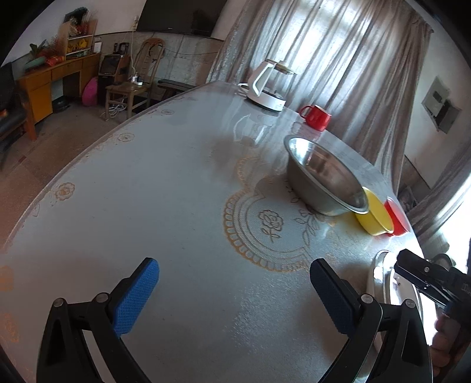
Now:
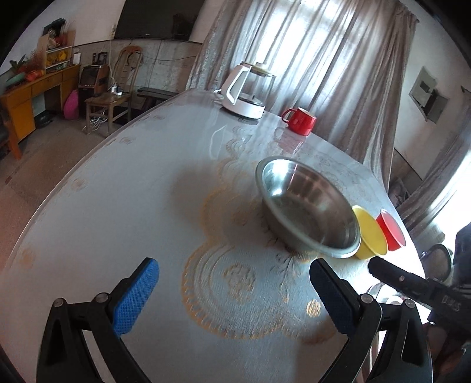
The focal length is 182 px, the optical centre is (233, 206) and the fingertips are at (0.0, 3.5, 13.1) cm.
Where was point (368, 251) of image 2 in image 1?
[377, 224]
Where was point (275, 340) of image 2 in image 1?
[301, 278]
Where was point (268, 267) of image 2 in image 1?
[293, 217]
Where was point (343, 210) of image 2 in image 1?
[353, 185]
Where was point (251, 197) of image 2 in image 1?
[276, 166]
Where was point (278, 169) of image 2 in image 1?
[300, 146]
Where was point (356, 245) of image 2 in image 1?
[365, 208]
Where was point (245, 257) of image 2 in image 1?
[273, 206]
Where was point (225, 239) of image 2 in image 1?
[257, 190]
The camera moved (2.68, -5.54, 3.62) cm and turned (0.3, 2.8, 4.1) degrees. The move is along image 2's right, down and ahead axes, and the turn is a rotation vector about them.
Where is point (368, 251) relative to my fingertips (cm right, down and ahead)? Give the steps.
Same point in image 1: (377, 224)
Lens distortion: too large to triangulate
Estimated depth ≈ 21.7 cm
Right of the camera ≈ 21.0 cm
Down from the camera ≈ 7.0 cm
From the fingertips = (right, down, depth) − fingertips = (21.0, 7.0, 21.7) − (0.0, 3.5, 13.1) = (21.0, 3.5, 8.6) cm
Between the fingers? no
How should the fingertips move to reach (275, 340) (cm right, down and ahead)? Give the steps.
Same point in image 1: (301, 278)
Lens distortion: too large to triangulate
Estimated depth ≈ 13.1 cm
Right of the camera ≈ 3.9 cm
Down from the camera ≈ 12.5 cm
From the fingertips = (right, down, depth) − fingertips = (3.9, 12.5, 13.1) − (0.0, 3.5, 13.1) = (3.9, 9.0, 0.0) cm
Between the fingers? no
